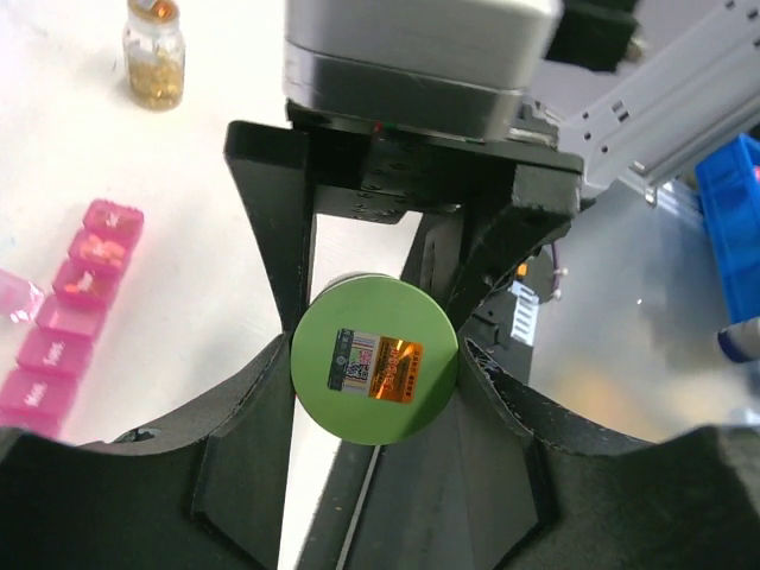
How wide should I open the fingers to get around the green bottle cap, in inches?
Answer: 2.0 inches
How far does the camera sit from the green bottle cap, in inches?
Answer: 5.4 inches
